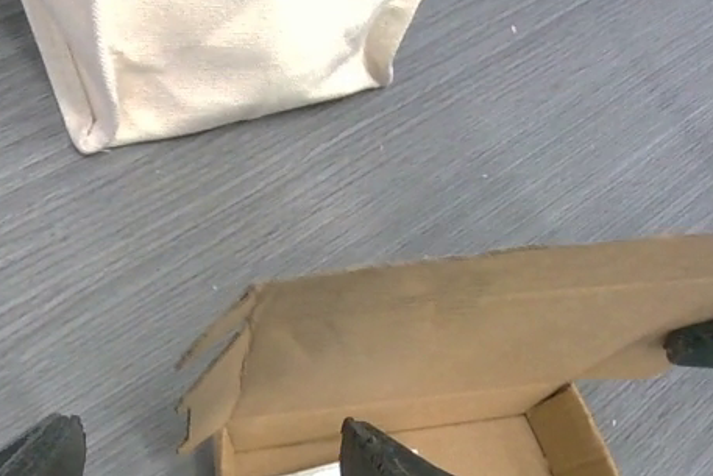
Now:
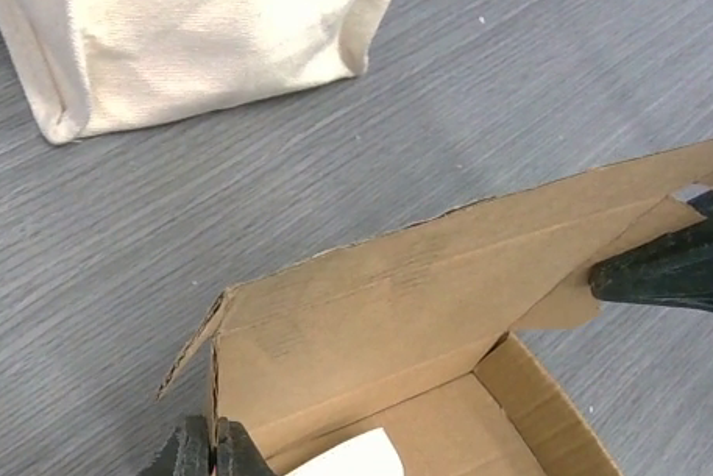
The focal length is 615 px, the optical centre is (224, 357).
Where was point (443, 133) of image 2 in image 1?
[469, 143]
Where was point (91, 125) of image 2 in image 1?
[119, 136]
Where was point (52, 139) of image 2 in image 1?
[82, 149]
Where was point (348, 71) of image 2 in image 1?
[373, 82]
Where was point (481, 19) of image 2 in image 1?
[512, 28]
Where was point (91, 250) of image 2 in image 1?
[116, 255]
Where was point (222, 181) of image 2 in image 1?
[245, 190]
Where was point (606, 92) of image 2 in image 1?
[642, 101]
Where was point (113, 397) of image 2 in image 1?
[132, 395]
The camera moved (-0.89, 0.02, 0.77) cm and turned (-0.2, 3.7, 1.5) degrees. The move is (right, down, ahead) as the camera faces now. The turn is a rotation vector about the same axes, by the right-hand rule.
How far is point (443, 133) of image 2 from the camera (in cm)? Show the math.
Match in image 1: (469, 143)
Lens distortion: small
Without the rotation = (469, 143) rotated by (0.2, -3.7, -1.5) degrees = (419, 140)
Parallax in x = 419 − 443 = -24 px
Pixels from centre = 419 − 224 = 195 px
Depth = (focal length × move right − pixels from centre × move ahead) ÷ parallax = (615 × (-0.89) − 195 × 0.77) ÷ (-24) = (-547.35 − 150.15) ÷ (-24) = -697.5 ÷ (-24) = 29.1 cm
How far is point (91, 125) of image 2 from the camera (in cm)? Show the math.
Match in image 1: (119, 136)
Lens distortion: small
Without the rotation = (119, 136) rotated by (0.2, -3.7, -1.5) degrees = (72, 134)
Parallax in x = 72 − 91 = -19 px
Pixels from centre = 72 − 224 = -152 px
Depth = (focal length × move right − pixels from centre × move ahead) ÷ parallax = (615 × (-0.89) − (-152) × 0.77) ÷ (-19) = (-547.35 − (-117.04)) ÷ (-19) = -430.31 ÷ (-19) = 22.6 cm
